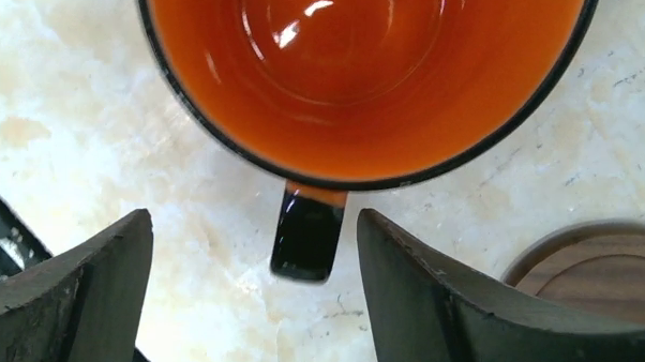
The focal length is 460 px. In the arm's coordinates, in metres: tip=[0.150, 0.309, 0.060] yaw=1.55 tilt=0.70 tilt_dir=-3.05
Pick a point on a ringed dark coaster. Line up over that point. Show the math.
Ringed dark coaster: at (615, 269)
Spot straight below the gripper: (267, 183)
Gap right in the picture ≈ 0.140 m
Gap up in the picture ≈ -0.030 m
Picture right, in the arm's axes = (cos(yaw), sin(yaw)) = (cos(1.55), sin(1.55)) = (0.021, 1.000)
Picture up, in the arm's axes = (-sin(yaw), cos(yaw)) = (-1.000, 0.021)
Move = gap right * picture right + gap up * picture up = 0.140 * (0.021, 1.000) + (-0.030) * (-1.000, 0.021) = (0.033, 0.139) m
Target = tip + move = (0.150, 0.309) + (0.033, 0.139) = (0.183, 0.448) m
Length of the move = sqrt(0.033^2 + 0.139^2) = 0.143 m
Lined up to begin with (within 0.02 m)? 0.143 >= 0.02, so no
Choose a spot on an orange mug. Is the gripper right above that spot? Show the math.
Orange mug: at (365, 19)
Spot straight below the gripper: (267, 183)
Gap right in the picture ≈ 0.037 m
Gap up in the picture ≈ 0.065 m
Picture right, in the arm's axes = (cos(yaw), sin(yaw)) = (cos(1.55), sin(1.55)) = (0.021, 1.000)
Picture up, in the arm's axes = (-sin(yaw), cos(yaw)) = (-1.000, 0.021)
Move = gap right * picture right + gap up * picture up = 0.037 * (0.021, 1.000) + 0.065 * (-1.000, 0.021) = (-0.064, 0.038) m
Target = tip + move = (0.150, 0.309) + (-0.064, 0.038) = (0.086, 0.347) m
Length of the move = sqrt((-0.064)^2 + 0.038^2) = 0.074 m
Lined up (within 0.02 m)? 0.074 >= 0.02, so no
